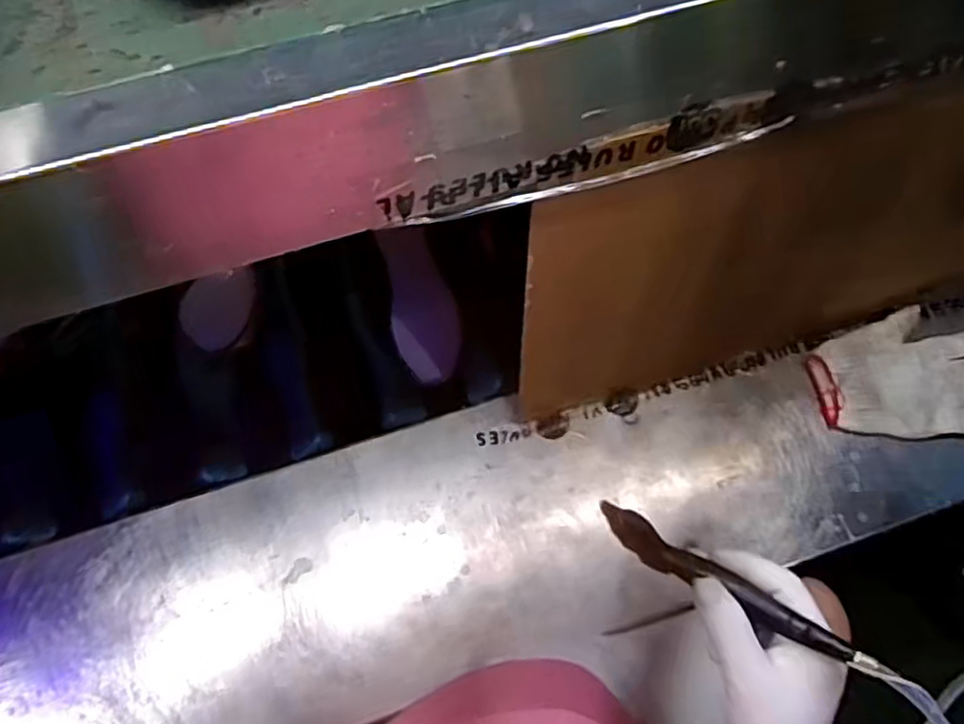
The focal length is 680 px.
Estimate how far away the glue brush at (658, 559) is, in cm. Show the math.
Opposite edges: (609, 527), (846, 617)
Actual span across the view ≈ 14.5 cm
Apparent span = sqrt((846 - 609)^2 + (617 - 527)^2) = 254 px
Depth = focal length * actual span / apparent span = 680 * 14.5 / 254 = 38.8 cm
